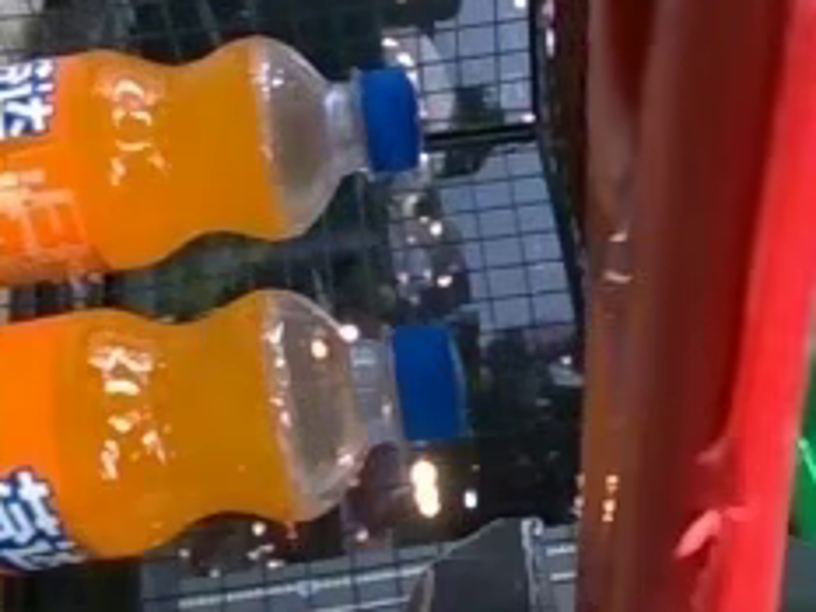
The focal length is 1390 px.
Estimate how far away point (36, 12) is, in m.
0.547
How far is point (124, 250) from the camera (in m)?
0.385
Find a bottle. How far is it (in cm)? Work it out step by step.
Pixel: (96, 159)
Opposite edges: (115, 52), (147, 263)
Size in the image = sqrt((147 - 115)^2 + (263 - 52)^2) = 213 px
Real size: about 5.8 cm
Distance = focal length * real size / size in the image = 1390 * 5.8 / 213 = 37.8 cm
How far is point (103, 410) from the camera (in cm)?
32.6
